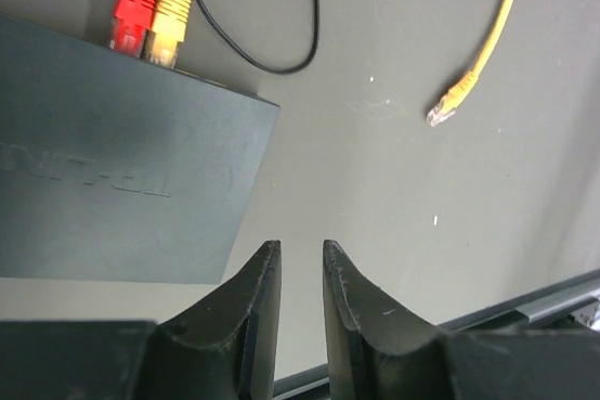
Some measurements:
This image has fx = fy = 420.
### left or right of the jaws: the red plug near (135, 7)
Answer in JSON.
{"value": "left"}

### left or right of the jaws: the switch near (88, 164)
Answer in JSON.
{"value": "left"}

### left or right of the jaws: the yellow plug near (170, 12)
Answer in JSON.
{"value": "left"}

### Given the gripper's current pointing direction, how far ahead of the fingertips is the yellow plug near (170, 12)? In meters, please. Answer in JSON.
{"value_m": 0.087}

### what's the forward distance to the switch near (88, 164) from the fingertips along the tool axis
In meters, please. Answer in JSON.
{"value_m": 0.037}

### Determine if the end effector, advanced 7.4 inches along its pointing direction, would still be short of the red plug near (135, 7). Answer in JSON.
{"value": false}

